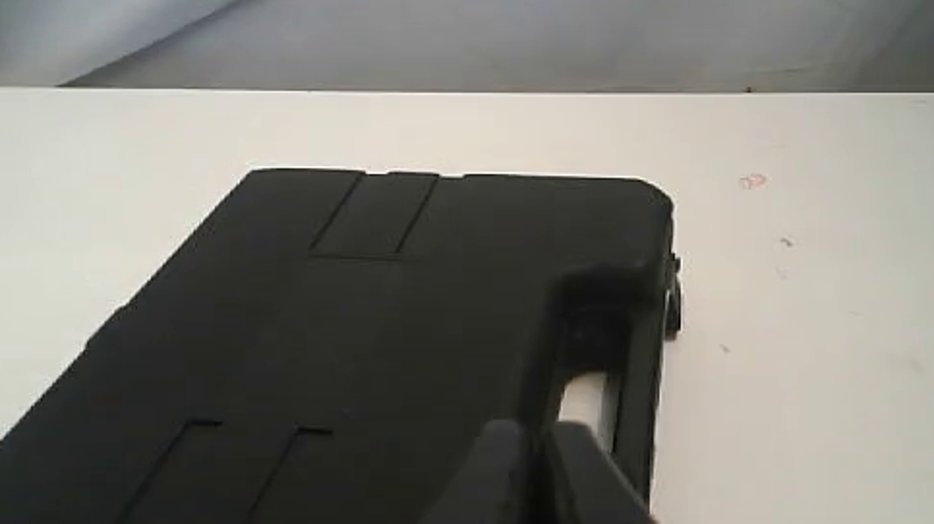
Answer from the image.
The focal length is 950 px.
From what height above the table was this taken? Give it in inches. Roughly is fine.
11 inches
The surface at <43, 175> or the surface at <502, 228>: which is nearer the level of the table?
the surface at <43, 175>
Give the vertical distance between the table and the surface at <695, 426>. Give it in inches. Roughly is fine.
0 inches
